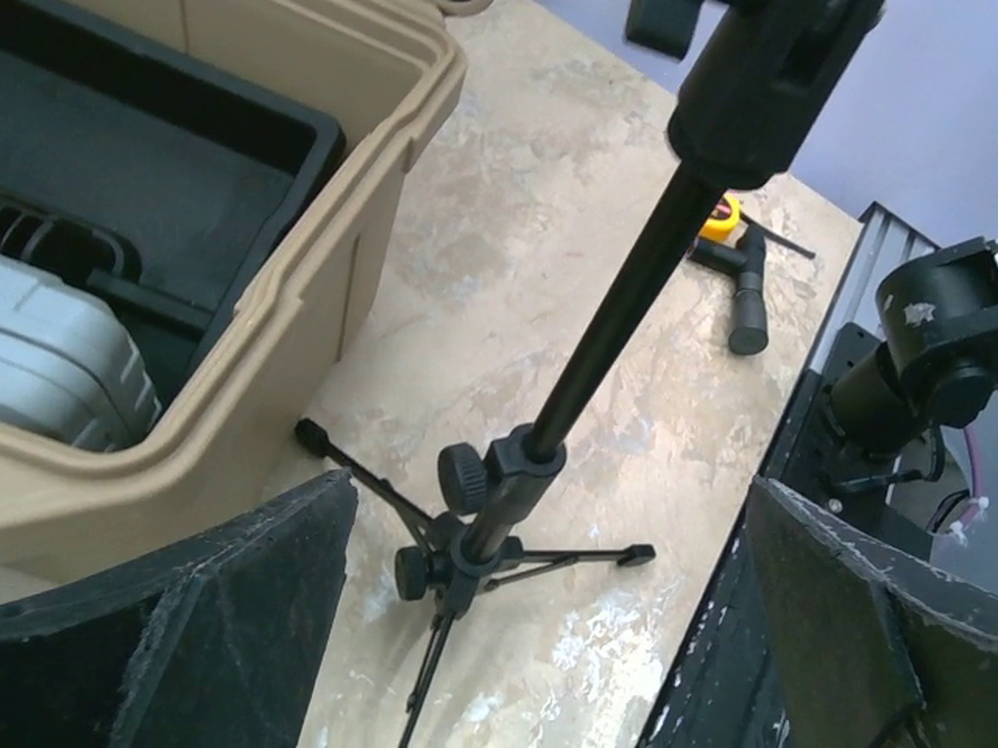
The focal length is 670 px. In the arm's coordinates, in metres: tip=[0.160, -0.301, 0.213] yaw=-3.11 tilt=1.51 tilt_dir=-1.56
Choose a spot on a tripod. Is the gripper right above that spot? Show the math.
Tripod: pixel (782, 47)
Where the gripper would land: (437, 673)
Error right in the image ≈ 0.007 m
Error up in the image ≈ 0.025 m
Image right, in the arm's axes = (cos(yaw), sin(yaw)) = (cos(-3.11), sin(-3.11)) = (-1.000, -0.032)
Image up, in the arm's axes = (-sin(yaw), cos(yaw)) = (0.032, -1.000)
Move = error right × image right + error up × image up = 0.007 × (-1.000, -0.032) + 0.025 × (0.032, -1.000) = (-0.006, -0.025) m
New position = tip + move = (0.160, -0.301) + (-0.006, -0.025) = (0.154, -0.326) m
Distance to move = √((-0.006)² + (-0.025)²) = 0.026 m
Lined up (within 0.02 m)? 0.026 ≥ 0.02, so no
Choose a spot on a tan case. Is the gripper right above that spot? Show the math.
Tan case: pixel (50, 510)
Where the gripper would land: (437, 673)
Error right in the image ≈ -0.100 m
Error up in the image ≈ -0.009 m (measured parallel to the ground, though from here the point appears above the landing spot)
Image right, in the arm's axes = (cos(yaw), sin(yaw)) = (cos(-3.11), sin(-3.11)) = (-1.000, -0.032)
Image up, in the arm's axes = (-sin(yaw), cos(yaw)) = (0.032, -1.000)
Move = error right × image right + error up × image up = -0.100 × (-1.000, -0.032) + (-0.009) × (0.032, -1.000) = (0.100, 0.012) m
New position = tip + move = (0.160, -0.301) + (0.100, 0.012) = (0.260, -0.289) m
Distance to move = √(0.100² + 0.012²) = 0.101 m
Lined up (within 0.02 m)? 0.101 ≥ 0.02, so no
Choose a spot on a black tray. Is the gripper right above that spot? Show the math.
Black tray: pixel (74, 117)
Where the gripper would land: (437, 673)
Error right in the image ≈ -0.208 m
Error up in the image ≈ 0.217 m
Image right, in the arm's axes = (cos(yaw), sin(yaw)) = (cos(-3.11), sin(-3.11)) = (-1.000, -0.032)
Image up, in the arm's axes = (-sin(yaw), cos(yaw)) = (0.032, -1.000)
Move = error right × image right + error up × image up = -0.208 × (-1.000, -0.032) + 0.217 × (0.032, -1.000) = (0.215, -0.210) m
New position = tip + move = (0.160, -0.301) + (0.215, -0.210) = (0.375, -0.511) m
Distance to move = √(0.215² + (-0.210)²) = 0.301 m
Lined up (within 0.02 m)? 0.301 ≥ 0.02, so no
